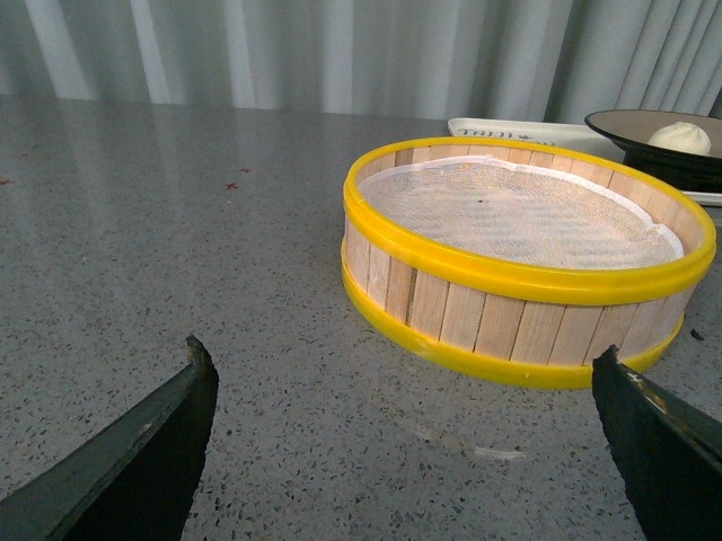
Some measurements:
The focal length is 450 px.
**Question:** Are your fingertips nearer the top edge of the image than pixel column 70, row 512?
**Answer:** Yes.

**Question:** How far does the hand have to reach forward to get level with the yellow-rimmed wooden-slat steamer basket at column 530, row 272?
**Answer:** 91 millimetres.

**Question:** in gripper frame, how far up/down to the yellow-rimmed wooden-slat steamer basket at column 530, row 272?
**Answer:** 26 millimetres down.

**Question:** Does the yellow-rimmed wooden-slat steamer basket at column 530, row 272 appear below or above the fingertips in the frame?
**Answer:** Above.

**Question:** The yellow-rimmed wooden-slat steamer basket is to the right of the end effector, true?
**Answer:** Yes.

